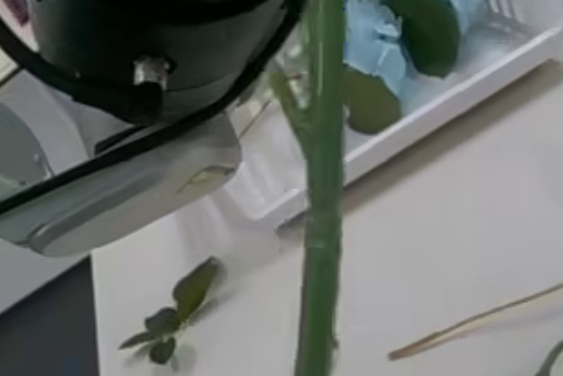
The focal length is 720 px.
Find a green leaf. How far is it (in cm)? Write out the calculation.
Location: (430, 30)
Endpoints: (403, 39), (455, 14)
Size in pixels = √((455 − 403)² + (39 − 14)²) = 58 px
Actual size ≈ 5.6 cm
Depth = focal length × actual size / size in pixels = 720 × 5.6 / 58 = 69.5 cm
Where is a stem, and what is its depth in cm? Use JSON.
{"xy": [545, 369], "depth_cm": 43.0}
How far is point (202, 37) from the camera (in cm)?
21.3
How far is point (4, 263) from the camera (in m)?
2.73
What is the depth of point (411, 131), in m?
0.65
